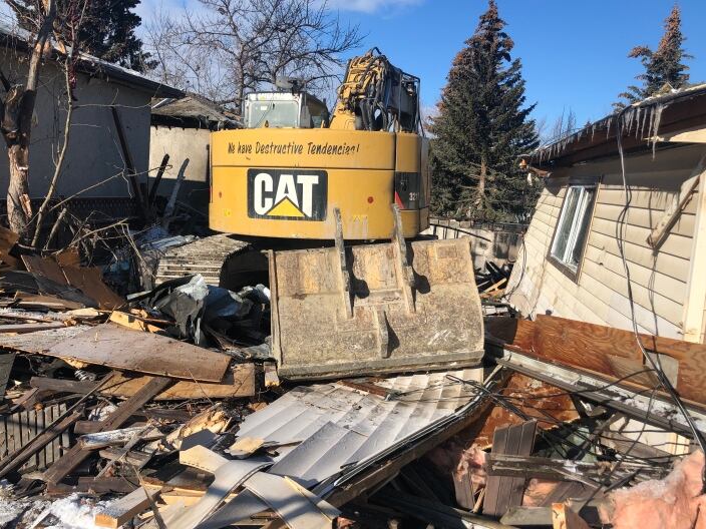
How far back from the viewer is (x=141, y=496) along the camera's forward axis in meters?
3.31

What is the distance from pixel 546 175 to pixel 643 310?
7.25 metres

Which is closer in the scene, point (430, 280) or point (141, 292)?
point (430, 280)

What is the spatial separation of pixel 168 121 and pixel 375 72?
10.0m

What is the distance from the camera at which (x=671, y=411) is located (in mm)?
3959

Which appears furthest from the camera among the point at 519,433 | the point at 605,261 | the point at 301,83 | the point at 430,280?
the point at 301,83

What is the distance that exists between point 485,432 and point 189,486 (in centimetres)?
250

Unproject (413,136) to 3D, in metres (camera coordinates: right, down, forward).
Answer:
(0.76, -1.61, 7.20)

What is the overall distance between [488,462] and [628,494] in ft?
2.95

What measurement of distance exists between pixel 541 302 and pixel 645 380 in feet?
15.2

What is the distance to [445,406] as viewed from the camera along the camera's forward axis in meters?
4.58

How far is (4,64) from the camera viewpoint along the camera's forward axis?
9.50 m

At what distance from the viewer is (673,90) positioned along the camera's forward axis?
5.29 metres

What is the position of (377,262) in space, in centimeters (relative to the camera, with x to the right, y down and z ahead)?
(23, -1, 547)

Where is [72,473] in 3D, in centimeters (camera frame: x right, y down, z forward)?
(-199, 148, 401)

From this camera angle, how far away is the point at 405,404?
4649 mm

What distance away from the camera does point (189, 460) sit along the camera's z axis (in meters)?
3.44

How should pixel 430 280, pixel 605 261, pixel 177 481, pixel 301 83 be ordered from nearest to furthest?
pixel 177 481 < pixel 430 280 < pixel 605 261 < pixel 301 83

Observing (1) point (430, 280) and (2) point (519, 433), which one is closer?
(2) point (519, 433)

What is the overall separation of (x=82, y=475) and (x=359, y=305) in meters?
2.58

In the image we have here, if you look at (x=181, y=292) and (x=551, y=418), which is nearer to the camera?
(x=551, y=418)

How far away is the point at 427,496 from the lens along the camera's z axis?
410cm

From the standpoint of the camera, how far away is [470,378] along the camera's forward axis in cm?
514
